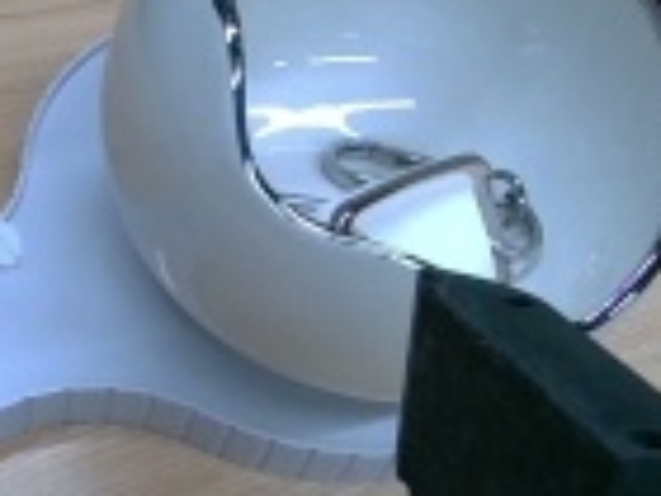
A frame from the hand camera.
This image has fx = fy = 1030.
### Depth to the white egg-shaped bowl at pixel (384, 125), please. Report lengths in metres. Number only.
0.293

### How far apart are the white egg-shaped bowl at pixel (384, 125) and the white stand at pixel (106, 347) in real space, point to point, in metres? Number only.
0.099

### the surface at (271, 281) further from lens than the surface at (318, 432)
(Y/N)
N

